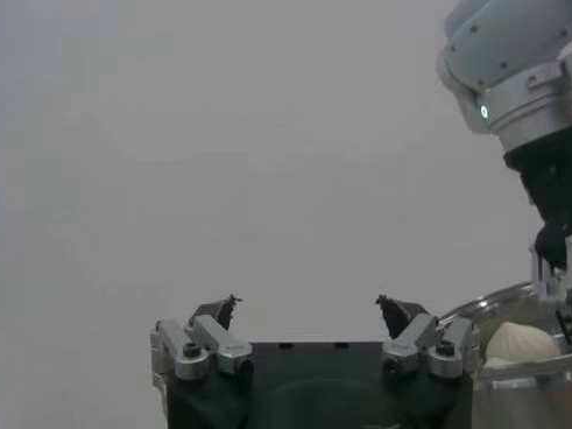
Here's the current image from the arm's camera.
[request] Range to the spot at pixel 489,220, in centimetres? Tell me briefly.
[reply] Relative to the camera, the spot at pixel 489,220 sits at a depth of 76.5 centimetres.
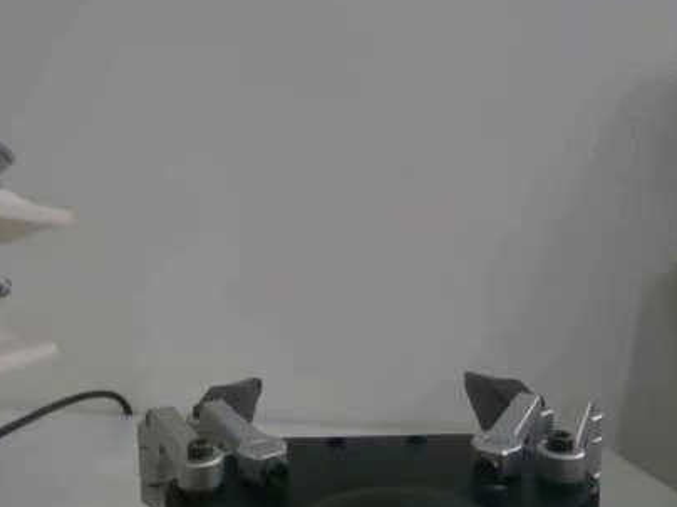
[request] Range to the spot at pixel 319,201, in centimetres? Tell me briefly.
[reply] Relative to the camera, the spot at pixel 319,201 sits at a depth of 60.6 centimetres.
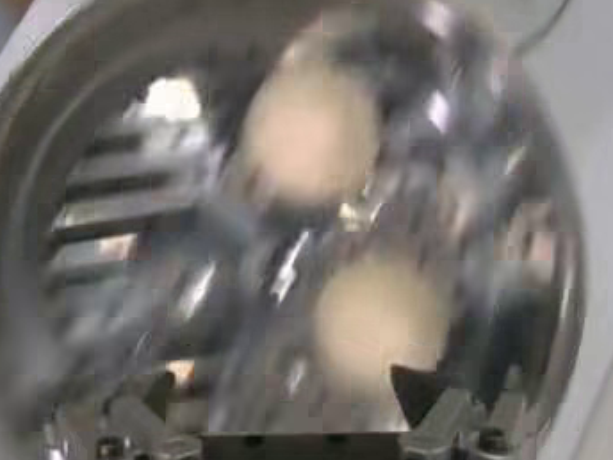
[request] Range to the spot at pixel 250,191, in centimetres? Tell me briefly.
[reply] Relative to the camera, the spot at pixel 250,191 sits at a depth of 31.7 centimetres.
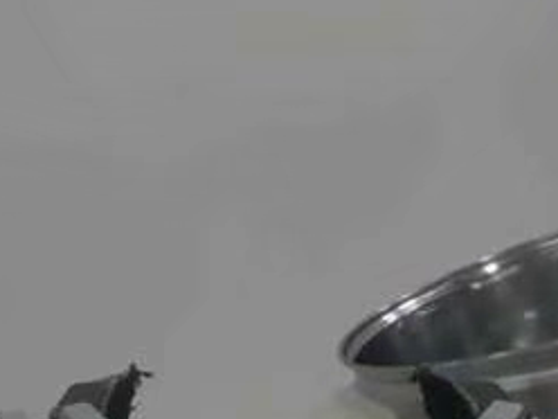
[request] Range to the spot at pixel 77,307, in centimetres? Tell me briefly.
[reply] Relative to the camera, the spot at pixel 77,307 sits at a depth of 70.4 centimetres.
